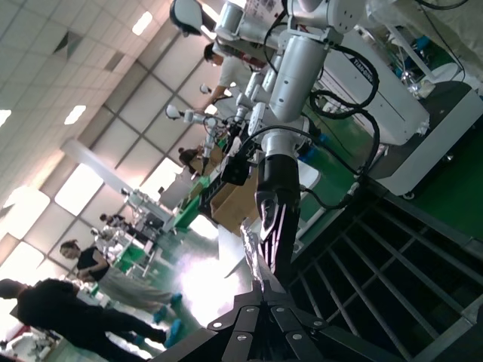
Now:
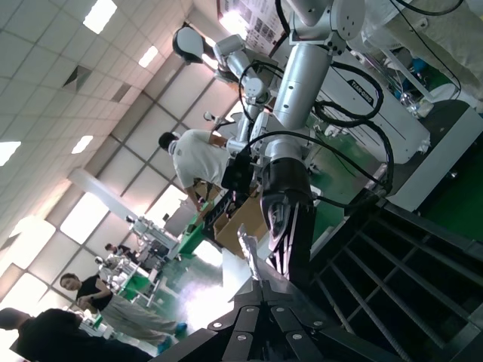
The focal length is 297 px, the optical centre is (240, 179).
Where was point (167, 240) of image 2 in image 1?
[162, 213]
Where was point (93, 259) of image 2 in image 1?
[88, 230]
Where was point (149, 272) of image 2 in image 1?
[145, 244]
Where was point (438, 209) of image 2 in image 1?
[432, 191]
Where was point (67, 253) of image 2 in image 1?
[62, 223]
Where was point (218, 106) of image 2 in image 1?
[215, 77]
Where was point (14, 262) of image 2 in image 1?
[9, 232]
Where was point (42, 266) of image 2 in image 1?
[38, 236]
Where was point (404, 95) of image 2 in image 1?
[406, 73]
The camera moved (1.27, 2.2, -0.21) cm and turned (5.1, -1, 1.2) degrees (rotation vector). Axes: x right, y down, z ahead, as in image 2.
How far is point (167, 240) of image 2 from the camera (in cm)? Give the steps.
Match in image 1: (162, 213)
Lens distortion: small
Without the rotation = (162, 213) rotated by (-5.1, 1, -1.2) degrees = (167, 242)
Disparity in y = 242 - 240 = 2 px, too small to triangulate
Estimated depth ≈ 629.0 cm
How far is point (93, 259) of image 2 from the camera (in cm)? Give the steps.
Match in image 1: (88, 230)
Lens distortion: small
Without the rotation = (88, 230) rotated by (-5.1, 1, -1.2) degrees = (93, 260)
Disparity in y = 260 - 259 = 1 px, too small to triangulate
Estimated depth ≈ 692.9 cm
